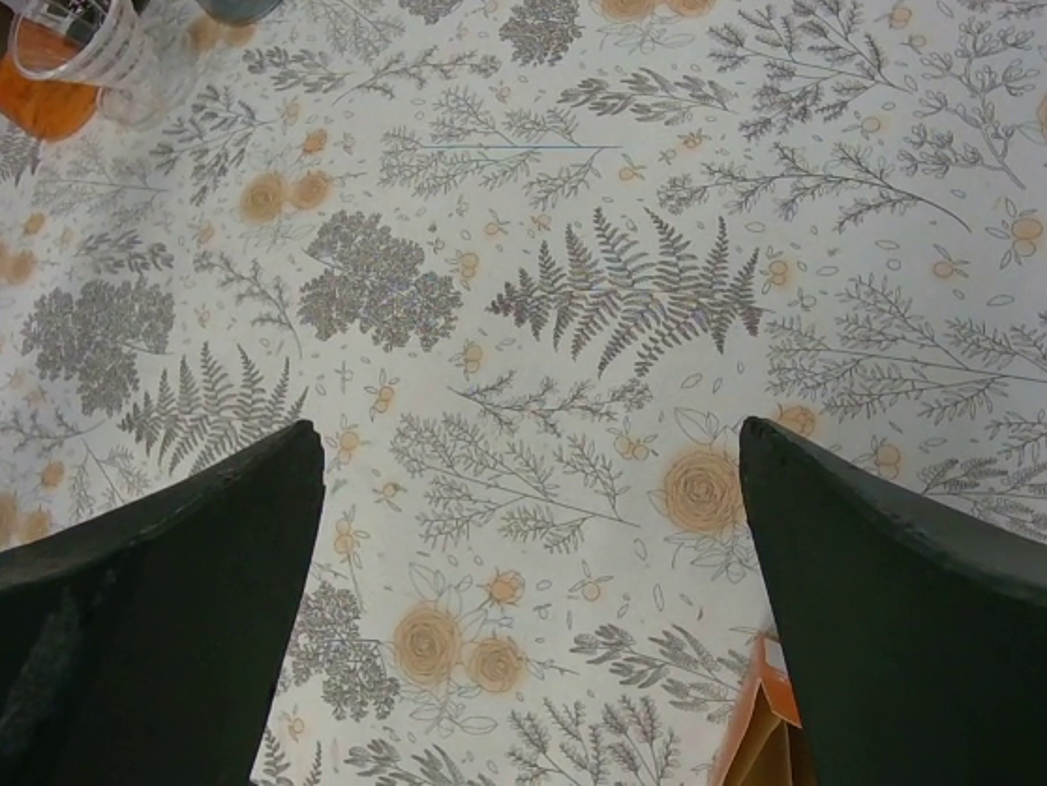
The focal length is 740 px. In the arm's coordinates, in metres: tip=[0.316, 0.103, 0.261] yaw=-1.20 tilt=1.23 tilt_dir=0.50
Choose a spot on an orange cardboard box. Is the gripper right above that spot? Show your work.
Orange cardboard box: at (764, 753)
Where the gripper would land: (696, 536)
Offset right in the picture: about 0.031 m
Offset up in the picture: about -0.078 m
Picture right, in the arm's axes = (cos(yaw), sin(yaw)) = (cos(-1.20), sin(-1.20)) = (0.362, -0.932)
Picture up, in the arm's axes = (-sin(yaw), cos(yaw)) = (0.932, 0.362)
Move = offset right * picture right + offset up * picture up = 0.031 * (0.362, -0.932) + (-0.078) * (0.932, 0.362) = (-0.061, -0.057) m
New position = tip + move = (0.316, 0.103) + (-0.061, -0.057) = (0.255, 0.046) m
Distance to move = sqrt((-0.061)^2 + (-0.057)^2) = 0.083 m
Lined up (within 0.02 m)? 0.083 >= 0.02, so no
